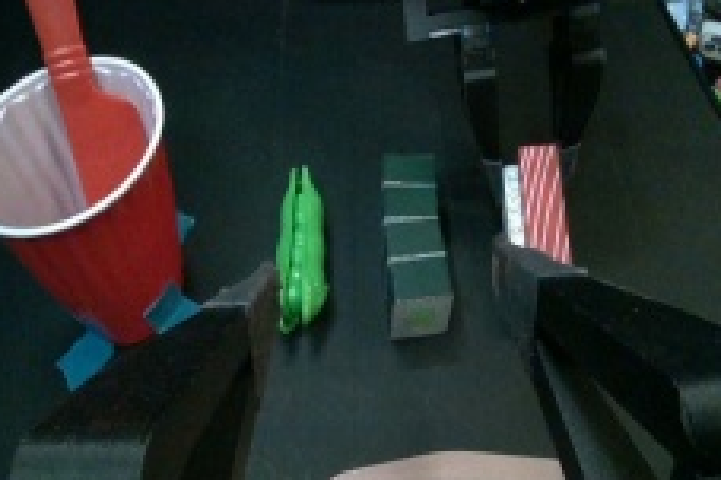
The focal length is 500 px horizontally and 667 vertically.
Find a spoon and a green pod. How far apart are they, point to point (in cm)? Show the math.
Spoon: pixel (55, 4), depth: about 26.8 cm
Green pod: pixel (303, 252), depth: about 32.1 cm
Difference in the image plane: about 16.5 cm
Depth difference = 32.1 - 26.8 = 5.3 cm
Straight-line distance = sqrt(difference in the image plane^2 + depth difference^2) = sqrt(16.5^2 + 5.3^2) = 17.3 cm
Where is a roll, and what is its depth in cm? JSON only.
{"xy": [414, 240], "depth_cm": 31.7}
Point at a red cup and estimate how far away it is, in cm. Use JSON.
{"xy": [68, 157], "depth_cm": 29.9}
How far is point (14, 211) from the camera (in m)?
0.270
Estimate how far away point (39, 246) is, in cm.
24.0
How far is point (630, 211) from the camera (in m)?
0.373
